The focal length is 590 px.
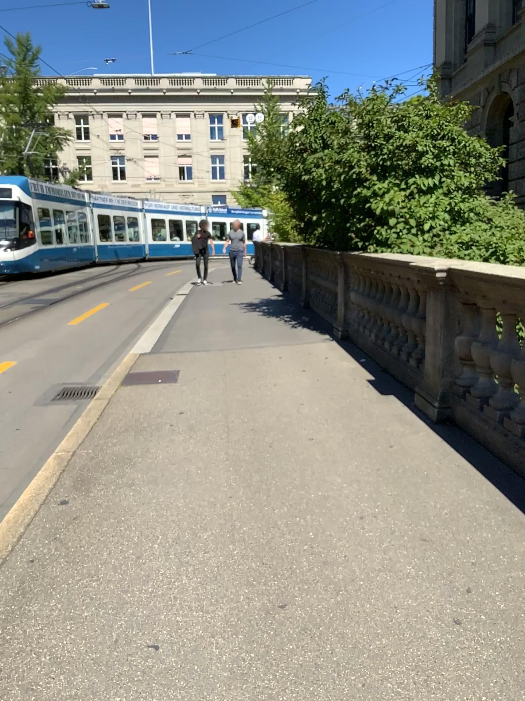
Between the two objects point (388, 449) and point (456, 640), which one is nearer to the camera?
point (456, 640)

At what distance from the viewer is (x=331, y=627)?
79.1 inches

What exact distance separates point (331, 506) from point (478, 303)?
1579 mm

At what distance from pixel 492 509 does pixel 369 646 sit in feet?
3.73

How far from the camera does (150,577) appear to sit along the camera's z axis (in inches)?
92.4

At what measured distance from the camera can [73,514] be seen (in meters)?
2.88

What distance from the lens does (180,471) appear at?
3.39m

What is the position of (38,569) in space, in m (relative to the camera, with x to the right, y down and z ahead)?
(-0.94, 0.92, 2.44)

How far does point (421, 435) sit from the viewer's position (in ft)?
12.3

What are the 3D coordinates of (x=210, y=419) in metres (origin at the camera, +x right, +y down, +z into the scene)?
(-0.39, 0.51, 4.25)

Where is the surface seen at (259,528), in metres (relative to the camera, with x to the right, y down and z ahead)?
(-0.02, 0.83, 2.70)

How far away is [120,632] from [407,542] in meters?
1.23

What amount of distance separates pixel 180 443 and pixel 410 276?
2.16m

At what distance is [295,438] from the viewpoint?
12.5ft

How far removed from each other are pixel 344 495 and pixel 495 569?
849 mm

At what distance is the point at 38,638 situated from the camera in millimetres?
2035

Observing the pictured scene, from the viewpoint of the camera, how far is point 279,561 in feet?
7.97

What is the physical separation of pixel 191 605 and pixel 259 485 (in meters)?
1.05

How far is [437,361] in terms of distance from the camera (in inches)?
161
